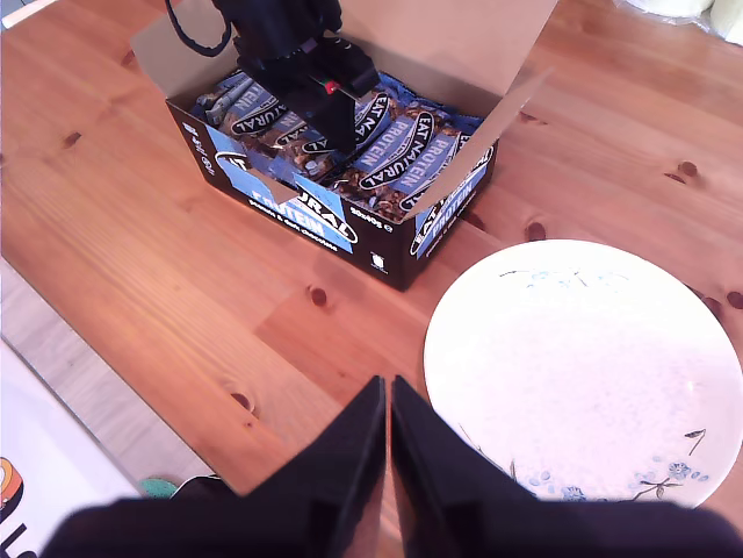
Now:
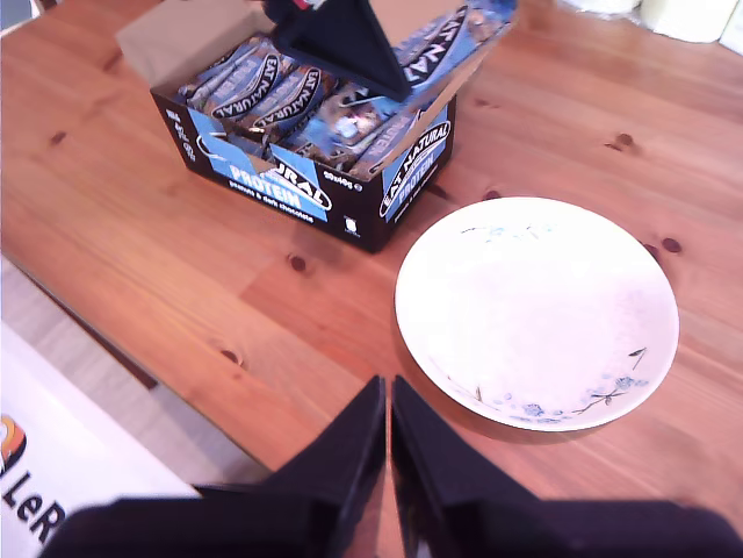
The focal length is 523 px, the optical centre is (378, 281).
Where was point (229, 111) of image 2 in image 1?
[250, 124]
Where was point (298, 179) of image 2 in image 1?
[323, 210]
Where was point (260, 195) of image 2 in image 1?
[281, 218]
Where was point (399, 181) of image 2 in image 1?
[434, 216]
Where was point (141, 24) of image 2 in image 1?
[157, 27]
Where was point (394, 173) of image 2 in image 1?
[428, 212]
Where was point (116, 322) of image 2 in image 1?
[123, 353]
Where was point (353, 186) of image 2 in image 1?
[383, 226]
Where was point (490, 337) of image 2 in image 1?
[527, 401]
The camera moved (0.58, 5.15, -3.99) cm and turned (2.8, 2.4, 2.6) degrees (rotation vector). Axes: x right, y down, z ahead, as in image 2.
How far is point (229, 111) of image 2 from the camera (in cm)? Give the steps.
Same point in image 1: (250, 124)
Lens distortion: small
With the camera's turn undone = (250, 124) rotated by (-2.8, -2.4, -2.6) degrees = (222, 156)
Disparity in y = 156 - 111 = 45 px
Pixels from centre = 156 - 281 = -125 px
Depth = (focal length * move down - pixels from centre * move ahead) / disparity = (523 * 5.15 - (-125) * (-3.99)) / 45 = (2693.45 - 498.75) / 45 = 2194.7 / 45 = 48.8 cm
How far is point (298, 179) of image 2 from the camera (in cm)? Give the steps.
Same point in image 1: (323, 210)
Lens distortion: small
With the camera's turn undone = (323, 210) rotated by (-2.8, -2.4, -2.6) degrees = (299, 239)
Disparity in y = 239 - 179 = 60 px
Pixels from centre = 239 - 281 = -42 px
Depth = (focal length * move down - pixels from centre * move ahead) / disparity = (523 * 5.15 - (-42) * (-3.99)) / 60 = (2693.45 - 167.58) / 60 = 2525.87 / 60 = 42.1 cm
